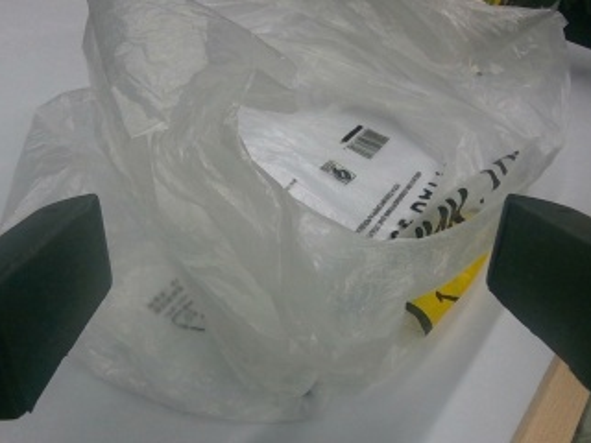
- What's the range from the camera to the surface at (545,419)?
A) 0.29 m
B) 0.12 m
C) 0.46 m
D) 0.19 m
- D
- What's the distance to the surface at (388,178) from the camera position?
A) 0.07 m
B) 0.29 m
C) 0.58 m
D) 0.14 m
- B
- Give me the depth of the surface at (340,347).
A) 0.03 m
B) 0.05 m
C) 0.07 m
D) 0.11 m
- D
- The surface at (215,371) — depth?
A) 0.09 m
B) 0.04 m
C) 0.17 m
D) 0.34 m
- C
